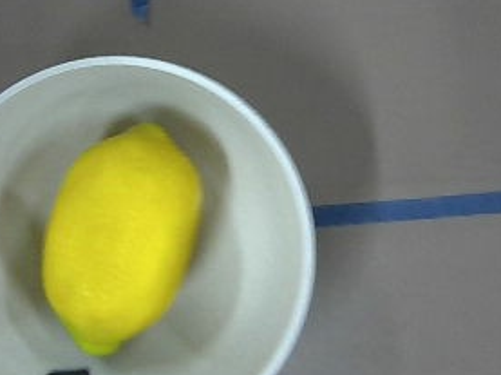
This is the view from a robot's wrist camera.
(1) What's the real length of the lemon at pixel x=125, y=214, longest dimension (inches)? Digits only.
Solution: 3.8
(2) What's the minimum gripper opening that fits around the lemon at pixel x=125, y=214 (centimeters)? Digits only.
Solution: 5.9
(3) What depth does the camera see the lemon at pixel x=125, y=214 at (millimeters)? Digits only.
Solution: 338
